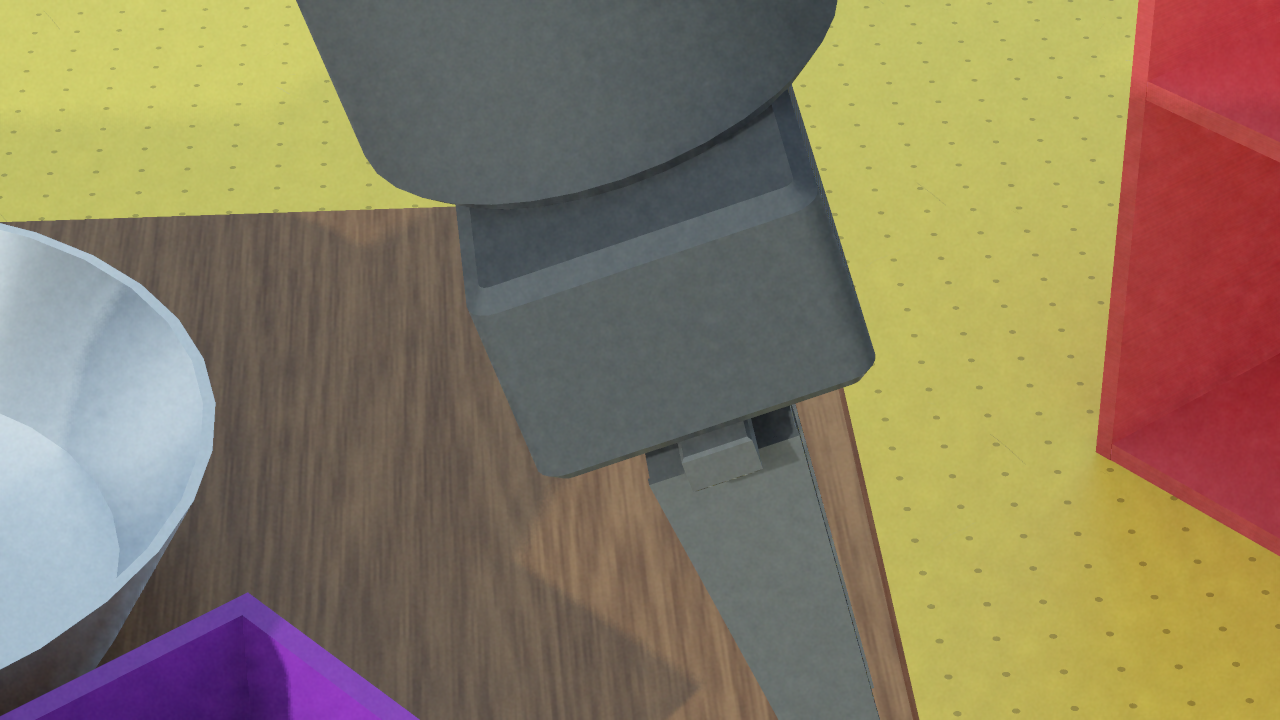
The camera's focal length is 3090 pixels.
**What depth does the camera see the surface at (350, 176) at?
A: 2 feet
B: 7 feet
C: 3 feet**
B

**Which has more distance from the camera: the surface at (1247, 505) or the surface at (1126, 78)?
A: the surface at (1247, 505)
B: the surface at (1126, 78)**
B

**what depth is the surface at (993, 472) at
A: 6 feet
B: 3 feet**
A

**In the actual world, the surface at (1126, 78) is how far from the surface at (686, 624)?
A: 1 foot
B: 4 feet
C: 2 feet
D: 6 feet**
D

